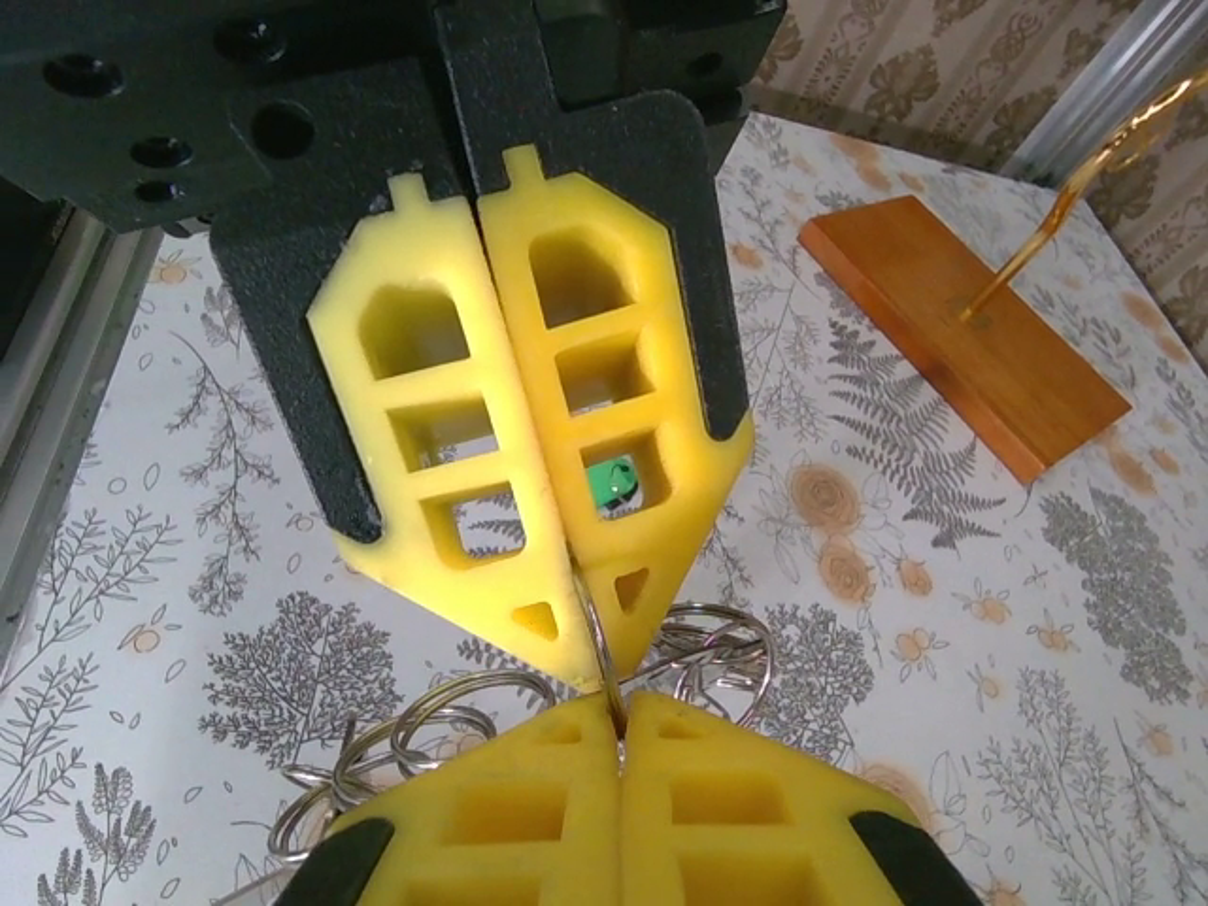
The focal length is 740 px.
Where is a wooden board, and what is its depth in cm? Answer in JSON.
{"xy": [1012, 378], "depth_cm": 44.7}
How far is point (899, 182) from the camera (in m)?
0.58
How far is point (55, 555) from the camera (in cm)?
24.9
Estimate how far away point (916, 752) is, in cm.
30.6
